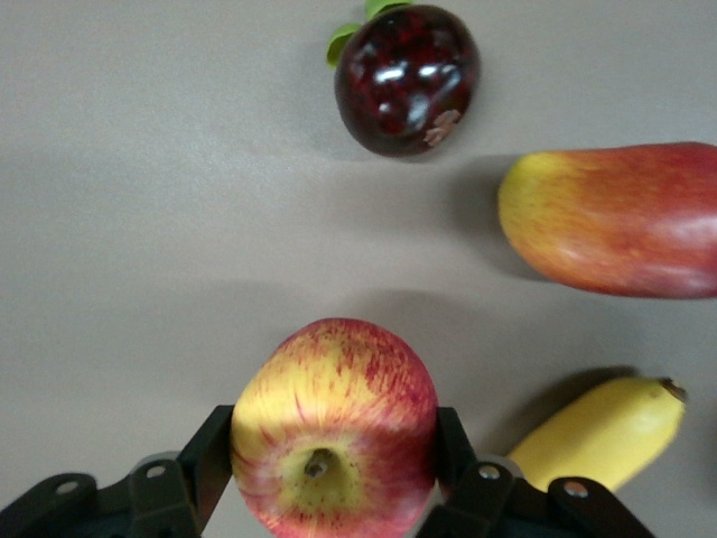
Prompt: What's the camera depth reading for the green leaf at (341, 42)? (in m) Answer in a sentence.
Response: The green leaf at (341, 42) lies at roughly 0.184 meters from the camera.

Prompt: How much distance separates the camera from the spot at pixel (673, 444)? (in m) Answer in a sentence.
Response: In this image, the depth of the spot at pixel (673, 444) is roughly 0.243 meters.

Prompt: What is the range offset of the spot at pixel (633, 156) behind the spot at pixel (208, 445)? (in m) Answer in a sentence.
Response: The depth gap between the spot at pixel (208, 445) and the farther spot at pixel (633, 156) is 0.049 meters.

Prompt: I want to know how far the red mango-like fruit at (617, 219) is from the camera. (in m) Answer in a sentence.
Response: The depth at the red mango-like fruit at (617, 219) is 0.168 meters.

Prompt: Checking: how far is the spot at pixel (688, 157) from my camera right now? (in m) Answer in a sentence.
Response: Measured from the camera, the spot at pixel (688, 157) is 0.170 meters away.

